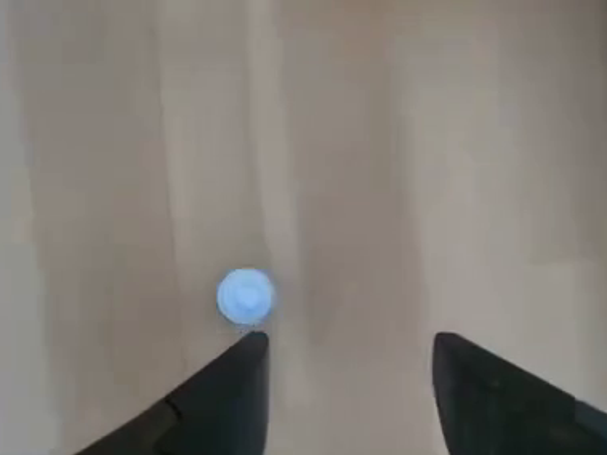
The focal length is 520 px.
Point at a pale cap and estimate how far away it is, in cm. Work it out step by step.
Pixel: (245, 297)
Edges: (226, 317), (268, 275)
Size in the image = sqrt((268 - 226)^2 + (317 - 275)^2) = 59 px
Actual size ≈ 2.2 cm
Distance from the camera = focal length * actual size / size in the image = 520 * 2.2 / 59 = 19.4 cm
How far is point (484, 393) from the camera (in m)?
0.080
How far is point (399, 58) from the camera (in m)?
0.201
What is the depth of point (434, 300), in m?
0.206
